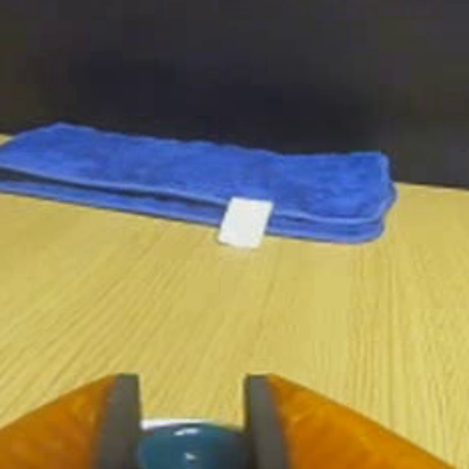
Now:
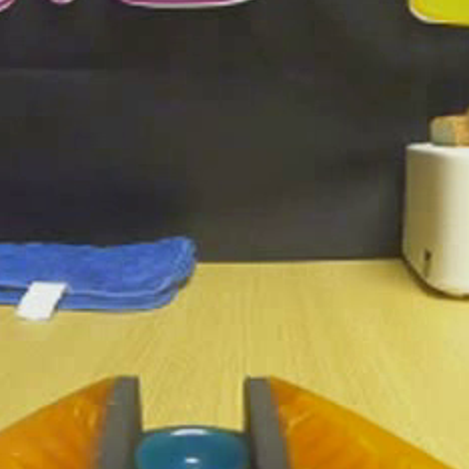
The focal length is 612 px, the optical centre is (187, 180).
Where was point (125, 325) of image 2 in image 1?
[348, 262]
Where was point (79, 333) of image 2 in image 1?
[313, 268]
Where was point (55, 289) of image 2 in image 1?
[260, 209]
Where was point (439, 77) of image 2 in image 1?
out of view
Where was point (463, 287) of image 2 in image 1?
out of view
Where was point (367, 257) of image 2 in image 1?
out of view
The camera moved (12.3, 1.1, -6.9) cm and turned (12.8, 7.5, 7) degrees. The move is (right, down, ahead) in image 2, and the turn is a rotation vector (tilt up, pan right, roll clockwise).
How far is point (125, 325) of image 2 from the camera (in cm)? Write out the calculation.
Match in image 1: (348, 262)
Lens distortion: too large to triangulate
Estimated depth ≈ 44.9 cm
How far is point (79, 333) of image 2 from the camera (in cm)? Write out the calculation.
Match in image 1: (313, 268)
Lens distortion: too large to triangulate
Estimated depth ≈ 43.2 cm
